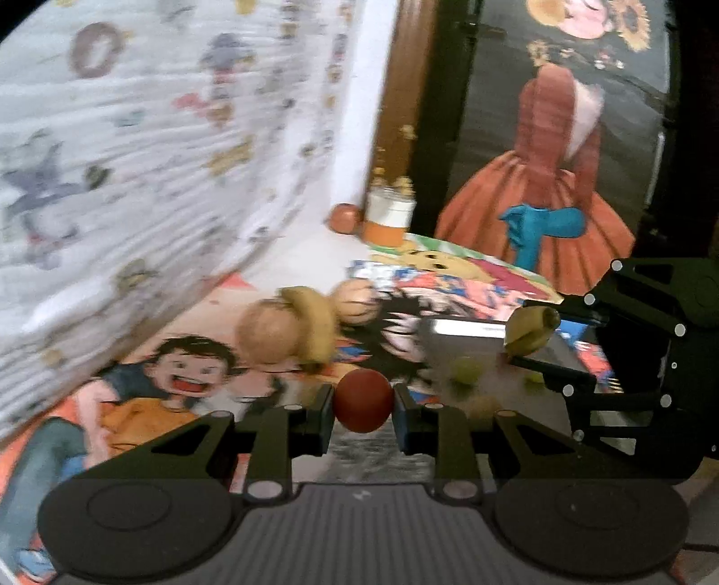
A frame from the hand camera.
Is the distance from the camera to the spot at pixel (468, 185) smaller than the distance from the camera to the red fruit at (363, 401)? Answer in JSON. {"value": false}
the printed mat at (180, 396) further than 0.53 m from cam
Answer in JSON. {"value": false}
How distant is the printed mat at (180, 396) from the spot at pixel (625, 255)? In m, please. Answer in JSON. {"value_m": 1.085}
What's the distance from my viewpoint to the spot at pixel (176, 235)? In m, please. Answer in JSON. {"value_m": 0.221}
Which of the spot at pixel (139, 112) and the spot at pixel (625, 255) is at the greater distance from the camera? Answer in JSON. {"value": "spot at pixel (625, 255)"}
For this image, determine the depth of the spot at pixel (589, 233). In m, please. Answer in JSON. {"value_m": 0.760}
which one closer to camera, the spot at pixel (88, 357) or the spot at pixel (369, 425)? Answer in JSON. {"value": "spot at pixel (369, 425)"}
